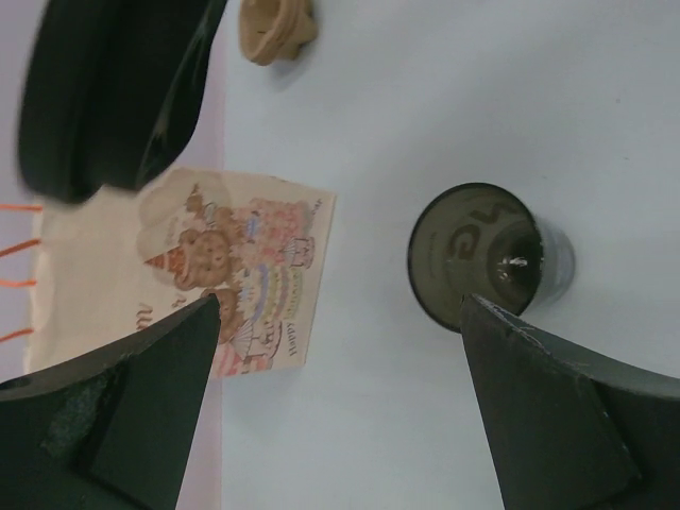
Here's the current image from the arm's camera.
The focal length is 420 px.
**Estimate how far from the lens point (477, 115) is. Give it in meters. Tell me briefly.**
About 0.343 m.

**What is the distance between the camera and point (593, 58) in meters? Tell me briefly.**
It's roughly 0.279 m from the lens.

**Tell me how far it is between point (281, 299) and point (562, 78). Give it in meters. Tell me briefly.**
Estimated: 0.326 m.

